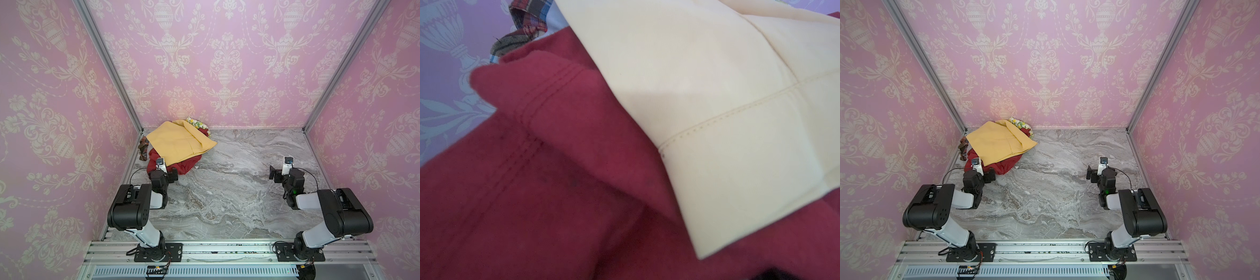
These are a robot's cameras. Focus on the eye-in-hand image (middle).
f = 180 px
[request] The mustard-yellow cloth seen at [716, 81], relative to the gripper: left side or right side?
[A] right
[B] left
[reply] [A]
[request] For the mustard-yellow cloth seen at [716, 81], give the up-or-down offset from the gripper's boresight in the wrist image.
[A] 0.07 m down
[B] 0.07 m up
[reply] [B]
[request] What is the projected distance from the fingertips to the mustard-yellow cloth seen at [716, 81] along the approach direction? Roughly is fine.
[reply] 0.02 m
